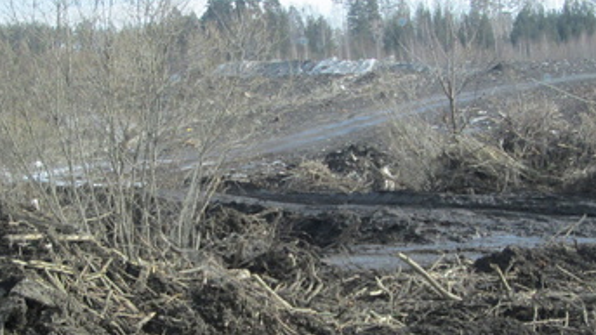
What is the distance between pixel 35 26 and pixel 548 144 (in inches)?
422

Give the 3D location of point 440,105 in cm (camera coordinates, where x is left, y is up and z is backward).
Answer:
(-392, 172, -2503)

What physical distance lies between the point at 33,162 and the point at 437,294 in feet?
15.6

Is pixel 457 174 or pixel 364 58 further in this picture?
pixel 364 58

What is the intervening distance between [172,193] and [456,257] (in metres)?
4.09

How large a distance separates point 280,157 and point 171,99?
13.9 metres

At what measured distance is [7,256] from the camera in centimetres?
662

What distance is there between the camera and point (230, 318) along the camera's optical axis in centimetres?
670

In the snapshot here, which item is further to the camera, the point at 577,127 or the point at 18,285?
the point at 577,127

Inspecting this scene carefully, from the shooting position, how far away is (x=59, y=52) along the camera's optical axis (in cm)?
935

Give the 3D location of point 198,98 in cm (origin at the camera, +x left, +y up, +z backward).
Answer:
(107, 74, -957)

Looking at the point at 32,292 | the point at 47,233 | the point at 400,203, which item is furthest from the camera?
the point at 400,203

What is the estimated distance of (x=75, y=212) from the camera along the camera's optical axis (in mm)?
9260

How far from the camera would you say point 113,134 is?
9180mm

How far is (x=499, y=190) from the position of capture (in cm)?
1653

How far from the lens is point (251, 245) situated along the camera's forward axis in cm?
1067

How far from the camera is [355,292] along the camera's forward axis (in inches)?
339

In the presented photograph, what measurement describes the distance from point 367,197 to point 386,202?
2.38ft

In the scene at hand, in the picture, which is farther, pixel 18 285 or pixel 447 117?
pixel 447 117

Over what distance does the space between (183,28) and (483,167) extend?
351 inches

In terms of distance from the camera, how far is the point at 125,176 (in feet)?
30.4

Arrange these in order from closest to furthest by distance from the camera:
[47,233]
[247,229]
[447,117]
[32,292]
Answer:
[32,292], [47,233], [247,229], [447,117]

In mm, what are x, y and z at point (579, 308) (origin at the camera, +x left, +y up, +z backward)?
(-2437, -1226, -7871)
